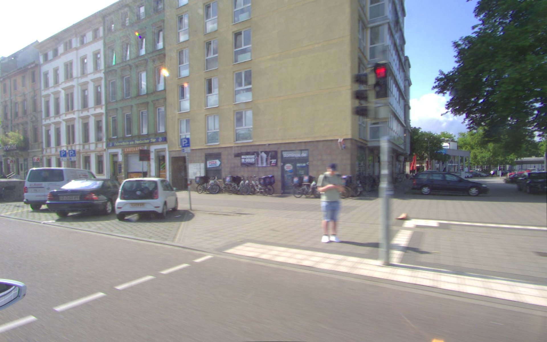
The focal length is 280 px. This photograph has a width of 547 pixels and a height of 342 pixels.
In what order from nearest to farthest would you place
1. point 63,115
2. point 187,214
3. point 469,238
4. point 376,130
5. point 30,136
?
point 469,238 < point 187,214 < point 376,130 < point 63,115 < point 30,136

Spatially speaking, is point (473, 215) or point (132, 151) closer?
point (473, 215)

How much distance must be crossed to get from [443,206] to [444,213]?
6.32 ft

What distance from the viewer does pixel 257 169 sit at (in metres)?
19.3

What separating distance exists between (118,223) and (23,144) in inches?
1583

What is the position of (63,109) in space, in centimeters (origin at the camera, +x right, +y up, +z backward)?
(-2450, 752, -3264)

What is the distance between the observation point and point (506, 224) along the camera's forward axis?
8232mm

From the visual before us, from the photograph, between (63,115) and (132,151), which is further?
(63,115)

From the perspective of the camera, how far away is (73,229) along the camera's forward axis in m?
8.31

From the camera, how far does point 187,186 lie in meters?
22.8

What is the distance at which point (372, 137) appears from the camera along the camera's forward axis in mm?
19833

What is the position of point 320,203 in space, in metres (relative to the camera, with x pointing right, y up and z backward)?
(1.10, -0.63, -6.66)

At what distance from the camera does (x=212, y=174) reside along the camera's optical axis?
21574 millimetres

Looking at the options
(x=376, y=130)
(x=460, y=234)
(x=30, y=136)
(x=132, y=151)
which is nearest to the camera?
(x=460, y=234)

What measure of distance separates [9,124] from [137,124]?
29.6m

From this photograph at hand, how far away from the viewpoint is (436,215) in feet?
32.8

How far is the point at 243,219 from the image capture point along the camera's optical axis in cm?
1022

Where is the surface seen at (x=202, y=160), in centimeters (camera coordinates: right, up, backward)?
(-562, 117, -2220)

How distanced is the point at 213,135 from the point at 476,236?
17581 mm

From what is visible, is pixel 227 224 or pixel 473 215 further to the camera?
pixel 473 215

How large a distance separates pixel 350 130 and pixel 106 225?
14.0 m

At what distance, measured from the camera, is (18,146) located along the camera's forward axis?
1467 inches

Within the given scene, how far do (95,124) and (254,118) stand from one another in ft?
68.0
